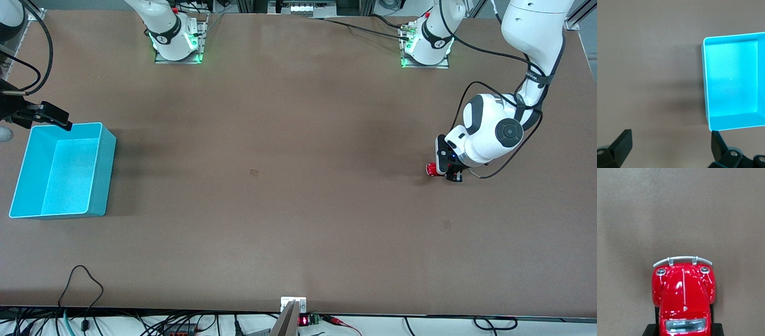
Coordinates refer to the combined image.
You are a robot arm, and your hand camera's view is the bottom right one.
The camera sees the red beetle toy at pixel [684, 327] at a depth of 13.7 centimeters.
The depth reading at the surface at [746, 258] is 16.9 centimeters.
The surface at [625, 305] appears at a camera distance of 17.1 centimeters.
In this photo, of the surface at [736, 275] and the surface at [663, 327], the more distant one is the surface at [736, 275].
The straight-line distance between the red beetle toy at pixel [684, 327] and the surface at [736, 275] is 6.0 centimeters.
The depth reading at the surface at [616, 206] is 16.5 centimeters.
